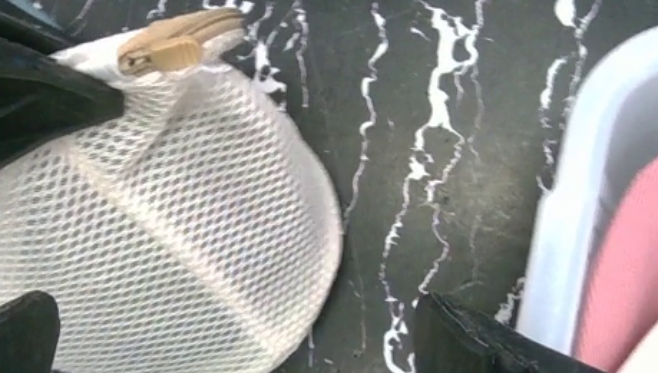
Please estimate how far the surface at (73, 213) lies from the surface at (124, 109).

About 0.043 metres.

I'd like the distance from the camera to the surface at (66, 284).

About 0.233 metres.

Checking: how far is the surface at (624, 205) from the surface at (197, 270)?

About 0.162 metres.

